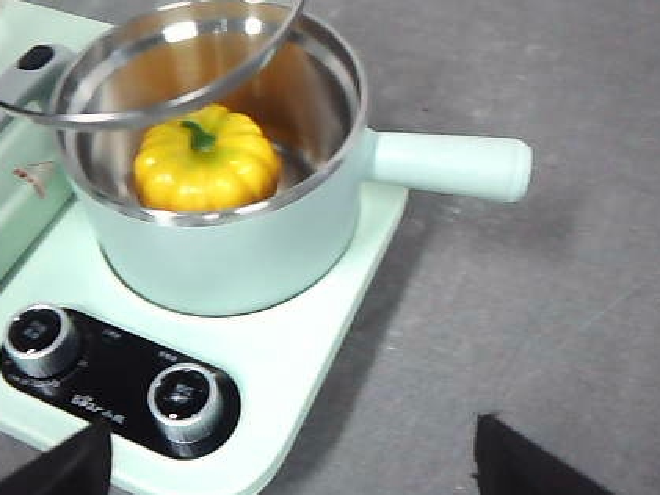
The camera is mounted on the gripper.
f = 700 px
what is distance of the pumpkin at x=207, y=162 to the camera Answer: 14.7 in
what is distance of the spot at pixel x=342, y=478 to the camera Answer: 14.8 in
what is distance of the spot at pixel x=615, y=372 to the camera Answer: 16.3 in
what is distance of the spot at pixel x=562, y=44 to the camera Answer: 23.2 in
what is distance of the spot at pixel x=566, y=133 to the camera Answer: 20.9 in
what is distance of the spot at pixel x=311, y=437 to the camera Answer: 15.4 in
